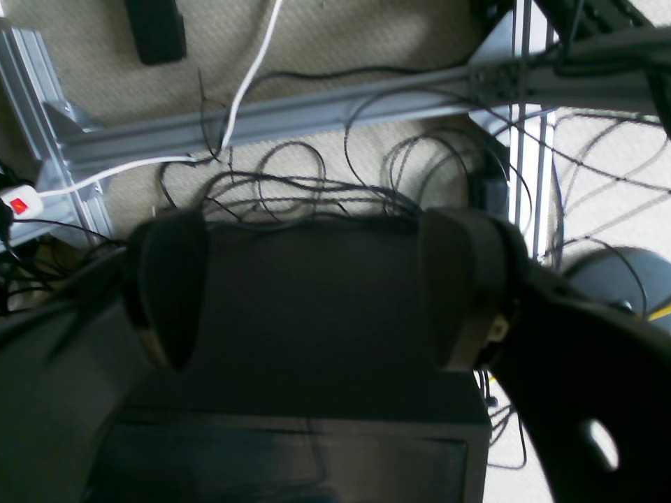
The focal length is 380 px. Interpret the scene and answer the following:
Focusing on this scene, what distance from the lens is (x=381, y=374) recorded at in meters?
0.30

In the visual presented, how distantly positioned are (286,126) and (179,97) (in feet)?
0.71

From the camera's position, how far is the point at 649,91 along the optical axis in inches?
11.32

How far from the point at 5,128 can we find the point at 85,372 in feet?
3.05

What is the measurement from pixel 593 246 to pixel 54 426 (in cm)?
82.0

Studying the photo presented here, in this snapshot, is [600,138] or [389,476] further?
[600,138]

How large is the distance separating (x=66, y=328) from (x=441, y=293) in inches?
3.11

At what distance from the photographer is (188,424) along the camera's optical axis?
0.944ft

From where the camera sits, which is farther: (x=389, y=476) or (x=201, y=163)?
(x=201, y=163)

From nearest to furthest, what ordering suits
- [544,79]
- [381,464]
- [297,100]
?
[381,464] → [544,79] → [297,100]

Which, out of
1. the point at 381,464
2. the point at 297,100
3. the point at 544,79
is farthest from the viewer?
the point at 297,100

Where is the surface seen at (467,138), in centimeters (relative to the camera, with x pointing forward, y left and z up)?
(65.6, -22.5, 19.2)

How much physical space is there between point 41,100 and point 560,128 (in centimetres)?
89.8

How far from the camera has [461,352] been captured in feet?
0.28

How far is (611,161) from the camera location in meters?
0.66

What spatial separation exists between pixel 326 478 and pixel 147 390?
0.16 metres

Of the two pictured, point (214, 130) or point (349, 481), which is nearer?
point (349, 481)

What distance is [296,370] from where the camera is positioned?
1.034ft

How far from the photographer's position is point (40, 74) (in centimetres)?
65.5

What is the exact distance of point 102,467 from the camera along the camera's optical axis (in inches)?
12.58

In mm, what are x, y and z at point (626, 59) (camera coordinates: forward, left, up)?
(298, -224, 149)

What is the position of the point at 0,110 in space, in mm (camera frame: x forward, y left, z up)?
(711, 653, 276)

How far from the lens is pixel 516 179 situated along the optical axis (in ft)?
2.08
